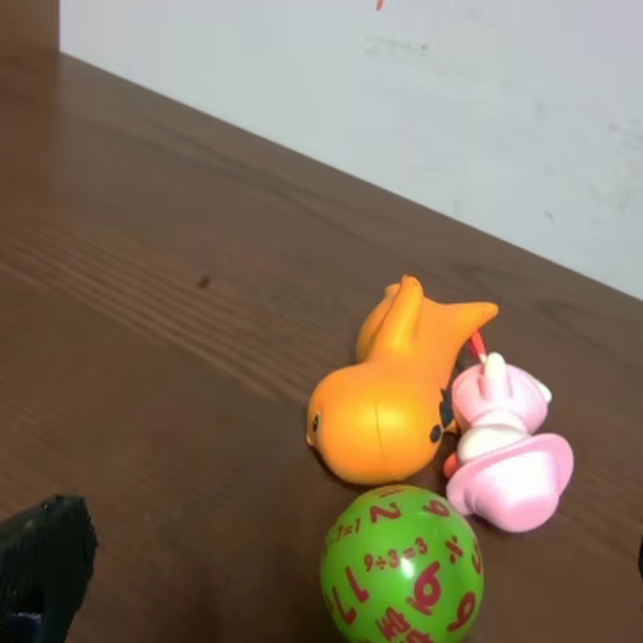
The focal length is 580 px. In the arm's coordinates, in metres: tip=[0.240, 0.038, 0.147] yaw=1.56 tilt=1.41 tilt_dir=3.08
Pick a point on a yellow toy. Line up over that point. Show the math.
Yellow toy: pixel (375, 427)
Where the gripper would land: below the image
Gap right in the image ~ 0.044 m
Gap up in the image ~ 0.135 m
Image right, in the arm's axes = (cos(yaw), sin(yaw)) = (cos(1.56), sin(1.56)) = (0.011, 1.000)
Image up, in the arm's axes = (-sin(yaw), cos(yaw)) = (-1.000, 0.011)
Move = gap right * image right + gap up * image up = 0.044 * (0.011, 1.000) + 0.135 * (-1.000, 0.011) = (-0.135, 0.045) m
New position = tip + move = (0.240, 0.038) + (-0.135, 0.045) = (0.105, 0.083) m
Length of the move = sqrt((-0.135)**2 + 0.045**2) = 0.142 m
Lined up to begin with (within 0.02 m)? 0.142 >= 0.02, so no
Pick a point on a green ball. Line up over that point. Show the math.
Green ball: pixel (402, 577)
Where the gripper would land: below the image
Gap right in the image ~ 0.050 m
Gap up in the image ~ 0.059 m
Image right, in the arm's axes = (cos(yaw), sin(yaw)) = (cos(1.56), sin(1.56)) = (0.011, 1.000)
Image up, in the arm's axes = (-sin(yaw), cos(yaw)) = (-1.000, 0.011)
Move = gap right * image right + gap up * image up = 0.050 * (0.011, 1.000) + 0.059 * (-1.000, 0.011) = (-0.058, 0.051) m
New position = tip + move = (0.240, 0.038) + (-0.058, 0.051) = (0.182, 0.089) m
Length of the move = sqrt((-0.058)**2 + 0.051**2) = 0.077 m
Lined up to begin with (within 0.02 m)? 0.077 >= 0.02, so no
